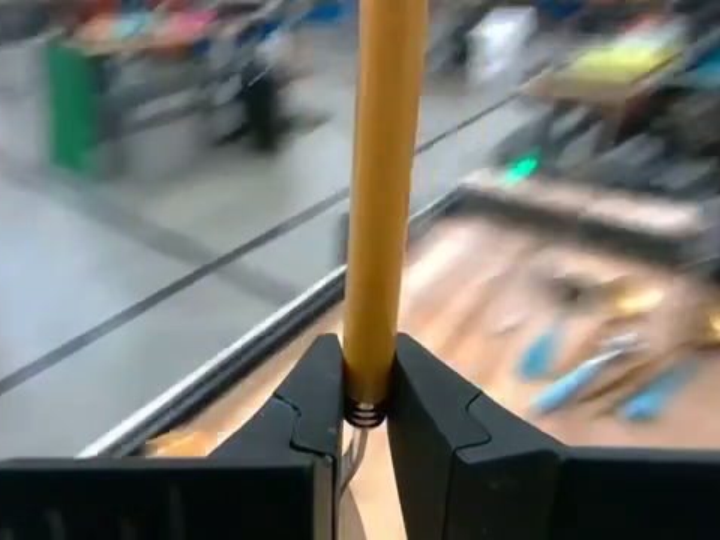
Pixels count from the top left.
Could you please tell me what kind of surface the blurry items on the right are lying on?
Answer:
They are lying on a light brown, wood-coloured tabletop.
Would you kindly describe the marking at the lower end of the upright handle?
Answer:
Dark bands or rings
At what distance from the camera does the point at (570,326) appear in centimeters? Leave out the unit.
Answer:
51.9
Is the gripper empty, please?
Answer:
No, the gripper is holding something between its jaws.
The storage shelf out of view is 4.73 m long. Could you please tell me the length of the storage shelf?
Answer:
The storage shelf is 4.73 m long.
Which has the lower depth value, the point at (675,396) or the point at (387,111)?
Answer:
point at (387,111)
